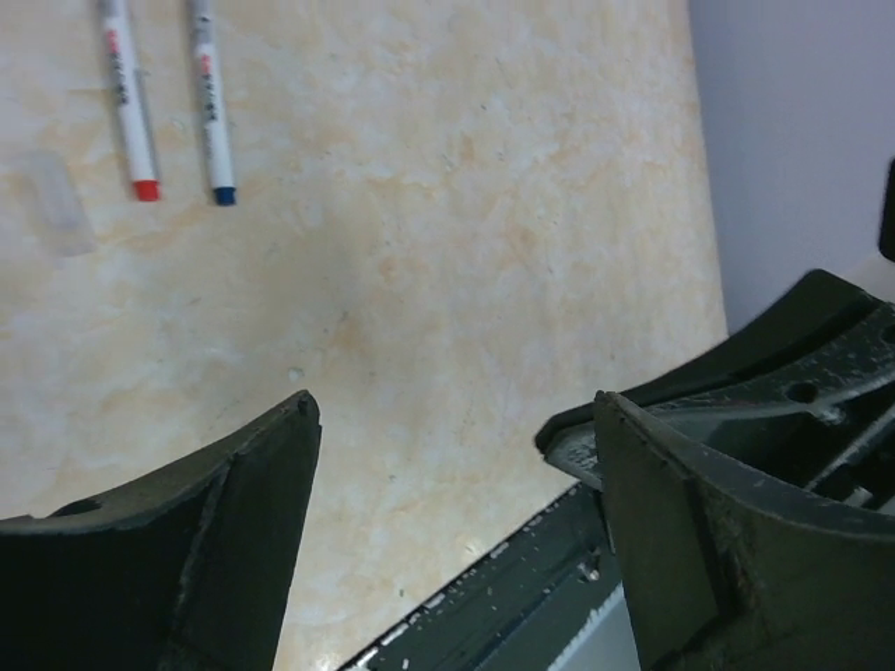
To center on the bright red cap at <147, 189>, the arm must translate left.
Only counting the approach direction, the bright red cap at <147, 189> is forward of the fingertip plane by 11.2 centimeters.
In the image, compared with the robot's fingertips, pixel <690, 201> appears higher.
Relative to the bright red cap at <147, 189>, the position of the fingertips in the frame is lower.
